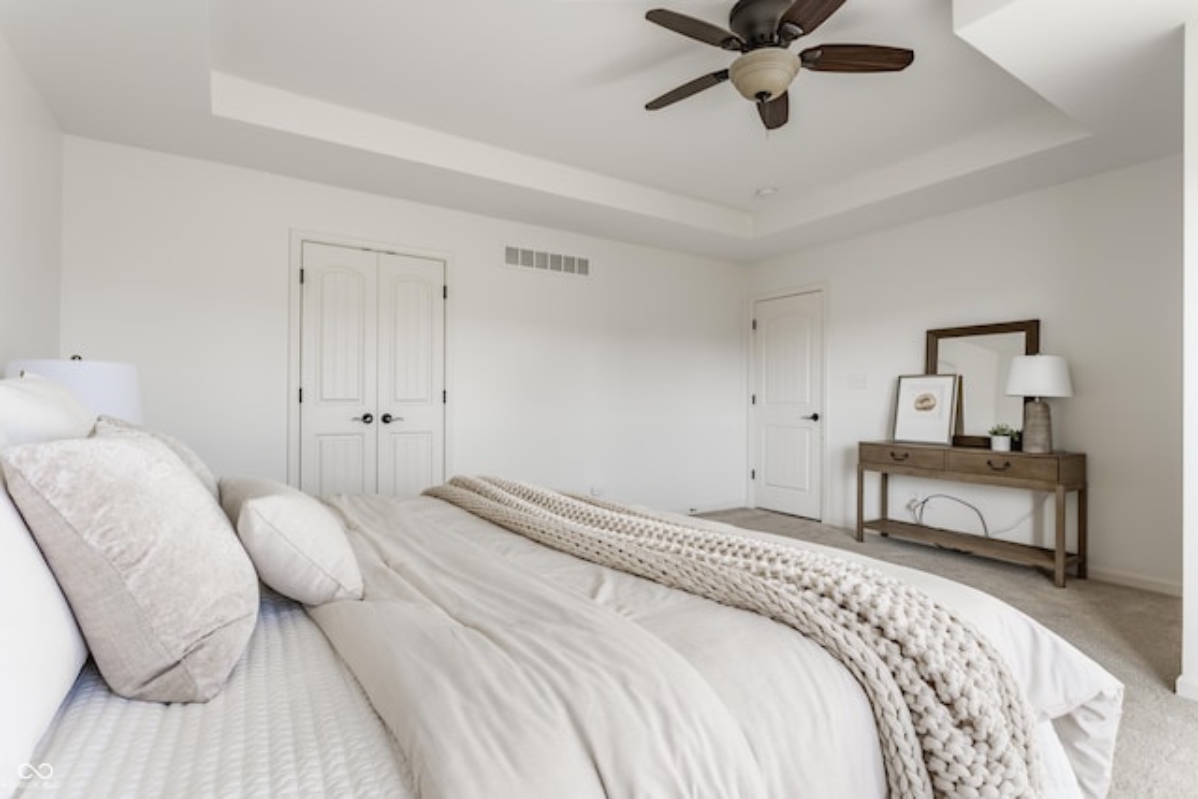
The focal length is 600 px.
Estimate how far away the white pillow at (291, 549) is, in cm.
116.3
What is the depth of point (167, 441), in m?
1.578
